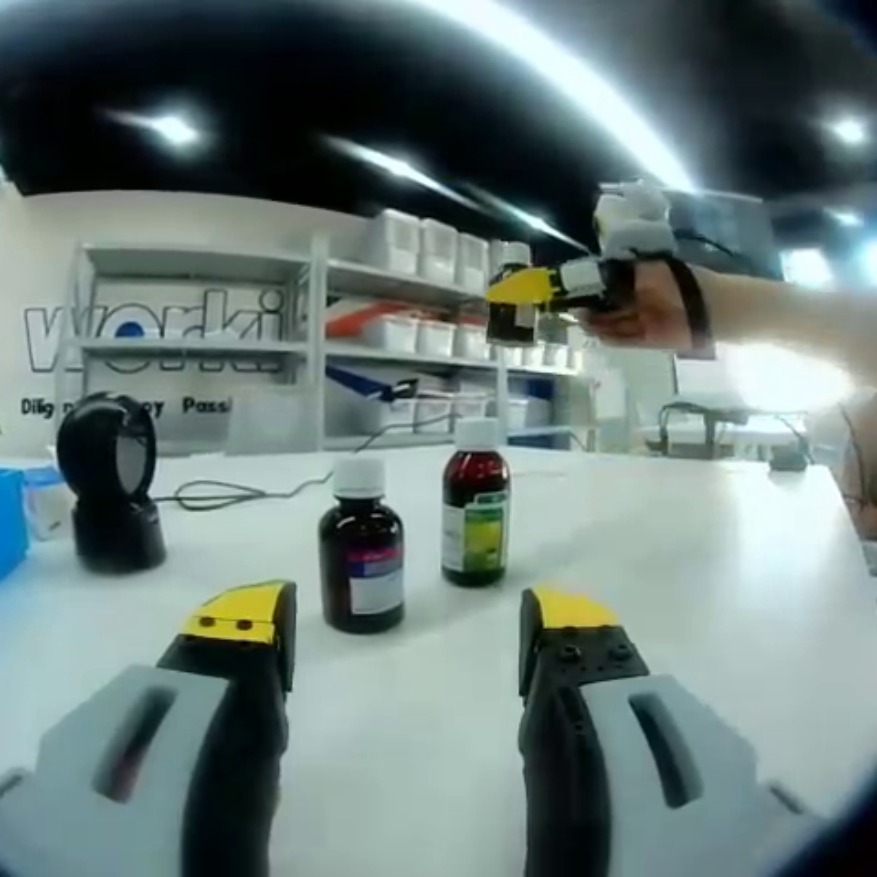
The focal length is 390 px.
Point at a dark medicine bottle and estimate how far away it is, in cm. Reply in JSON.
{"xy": [360, 530], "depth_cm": 19.1}
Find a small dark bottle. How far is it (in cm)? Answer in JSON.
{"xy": [475, 516], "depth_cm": 24.7}
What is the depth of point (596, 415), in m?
3.742
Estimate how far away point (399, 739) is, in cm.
11.4
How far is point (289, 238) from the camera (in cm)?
244.2
